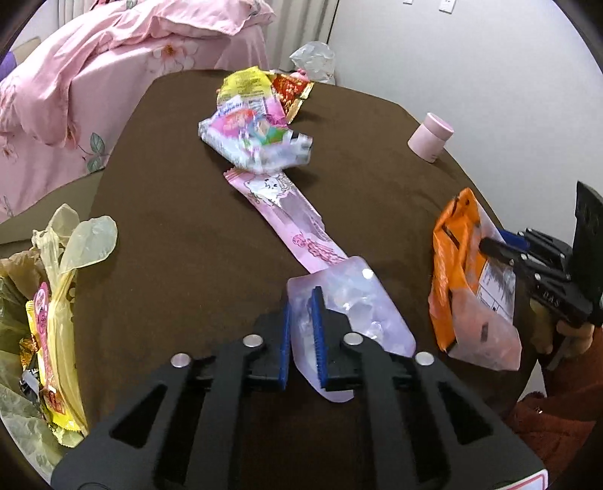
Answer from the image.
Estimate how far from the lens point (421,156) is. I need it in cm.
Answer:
It's about 29.9 cm away.
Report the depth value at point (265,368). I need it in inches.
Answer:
2.6 in from the camera.
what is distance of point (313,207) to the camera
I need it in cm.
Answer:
About 17.8 cm from the camera.
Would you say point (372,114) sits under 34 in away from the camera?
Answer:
Yes.
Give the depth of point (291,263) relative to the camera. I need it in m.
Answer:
Maybe 0.145 m.
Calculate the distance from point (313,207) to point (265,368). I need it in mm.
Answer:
Around 132 mm, point to point.
